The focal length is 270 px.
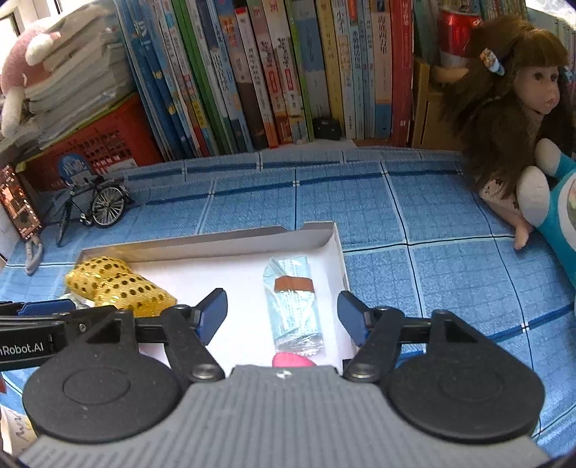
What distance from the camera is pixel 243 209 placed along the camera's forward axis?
308 mm

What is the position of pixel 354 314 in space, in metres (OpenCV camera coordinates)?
(0.028, 0.034, 0.101)

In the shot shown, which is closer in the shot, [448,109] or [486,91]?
[486,91]

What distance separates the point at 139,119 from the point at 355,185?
0.301 meters

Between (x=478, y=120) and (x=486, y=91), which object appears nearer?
(x=486, y=91)

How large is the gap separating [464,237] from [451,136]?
142 millimetres

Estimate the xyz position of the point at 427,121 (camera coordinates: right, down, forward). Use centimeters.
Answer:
(18.7, -14.3, 29.8)

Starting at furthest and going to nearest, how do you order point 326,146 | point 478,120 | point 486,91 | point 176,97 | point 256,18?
1. point 326,146
2. point 176,97
3. point 256,18
4. point 478,120
5. point 486,91

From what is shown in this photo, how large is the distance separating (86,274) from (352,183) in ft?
0.986

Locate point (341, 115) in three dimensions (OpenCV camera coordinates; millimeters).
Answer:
(80, -165, 355)

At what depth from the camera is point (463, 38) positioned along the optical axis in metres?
0.198

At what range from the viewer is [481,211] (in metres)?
0.246

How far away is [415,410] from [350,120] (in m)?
0.377

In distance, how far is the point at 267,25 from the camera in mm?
252

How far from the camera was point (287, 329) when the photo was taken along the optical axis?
0.652 feet

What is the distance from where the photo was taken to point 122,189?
13.79 inches

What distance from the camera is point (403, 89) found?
285 mm

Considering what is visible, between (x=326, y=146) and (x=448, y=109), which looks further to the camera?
(x=326, y=146)

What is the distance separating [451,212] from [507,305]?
119mm

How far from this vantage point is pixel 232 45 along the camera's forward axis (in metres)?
0.268

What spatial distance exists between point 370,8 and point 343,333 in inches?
13.57

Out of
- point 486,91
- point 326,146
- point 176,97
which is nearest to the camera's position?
point 486,91

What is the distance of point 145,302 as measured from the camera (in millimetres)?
197
